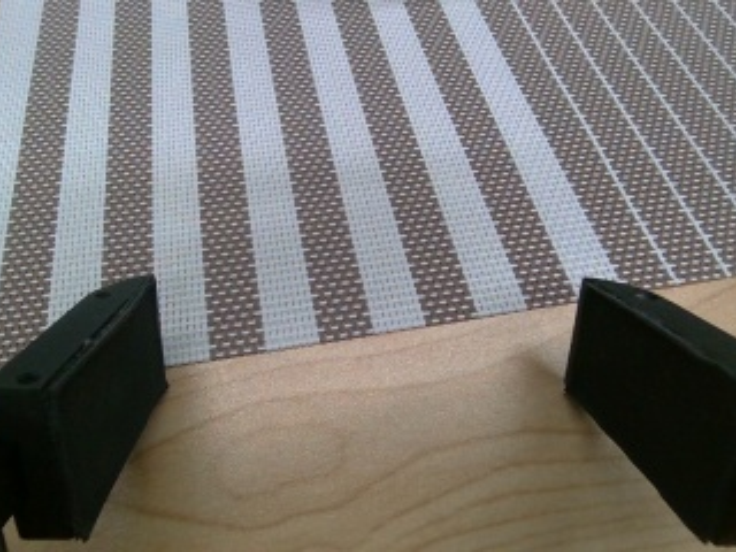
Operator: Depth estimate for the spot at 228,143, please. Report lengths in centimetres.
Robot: Looks like 12.6 cm.
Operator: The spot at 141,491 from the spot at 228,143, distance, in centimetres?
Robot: About 8.3 cm, straight-line.
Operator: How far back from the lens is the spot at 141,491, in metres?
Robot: Depth: 0.087 m.
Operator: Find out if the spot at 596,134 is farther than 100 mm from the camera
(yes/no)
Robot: Yes
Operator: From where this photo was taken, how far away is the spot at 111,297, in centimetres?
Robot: About 7.7 cm.
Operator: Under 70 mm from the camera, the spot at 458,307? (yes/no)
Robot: No
